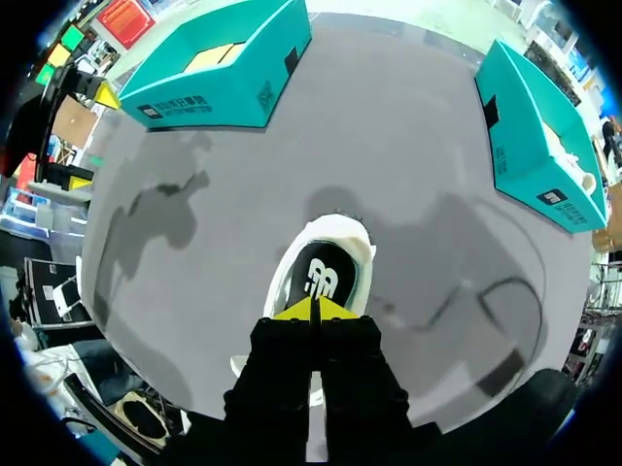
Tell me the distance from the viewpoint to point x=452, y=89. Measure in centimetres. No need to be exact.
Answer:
28 centimetres.
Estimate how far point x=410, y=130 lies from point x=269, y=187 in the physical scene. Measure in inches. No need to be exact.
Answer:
9 inches.
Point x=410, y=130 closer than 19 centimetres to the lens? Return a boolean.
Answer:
False
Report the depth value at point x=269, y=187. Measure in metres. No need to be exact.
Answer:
0.29 metres.
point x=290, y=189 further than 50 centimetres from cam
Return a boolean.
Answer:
False
